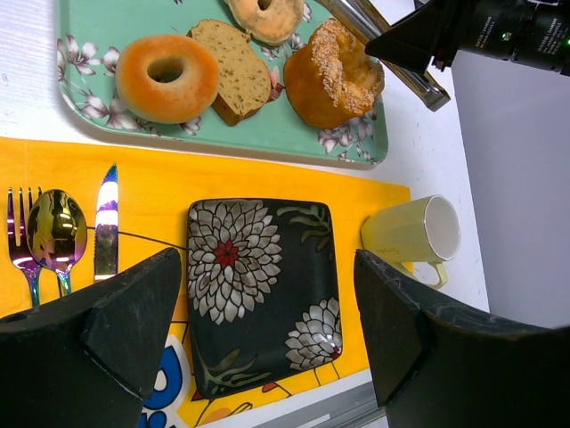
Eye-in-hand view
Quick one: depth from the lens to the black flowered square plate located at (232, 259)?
0.373 m.
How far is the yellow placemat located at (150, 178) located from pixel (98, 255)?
Estimated: 0.086 m.
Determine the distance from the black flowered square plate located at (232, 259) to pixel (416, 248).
Approximately 0.224 m.
